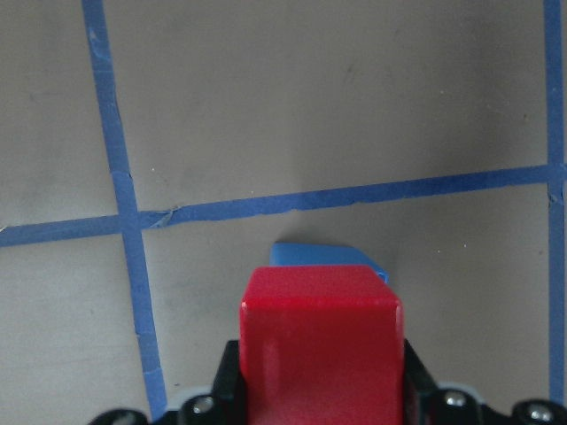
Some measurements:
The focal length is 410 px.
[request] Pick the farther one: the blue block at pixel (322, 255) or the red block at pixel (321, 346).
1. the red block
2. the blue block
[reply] 2.
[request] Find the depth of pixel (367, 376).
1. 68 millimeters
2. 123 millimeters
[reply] 2.
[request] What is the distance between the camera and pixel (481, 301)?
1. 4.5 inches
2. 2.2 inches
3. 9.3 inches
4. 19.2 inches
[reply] 3.
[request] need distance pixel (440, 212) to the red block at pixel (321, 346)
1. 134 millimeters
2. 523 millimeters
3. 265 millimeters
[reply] 1.
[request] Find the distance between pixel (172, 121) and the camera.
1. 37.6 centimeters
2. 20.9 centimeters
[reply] 2.
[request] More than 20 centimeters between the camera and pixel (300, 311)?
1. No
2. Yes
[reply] 1.
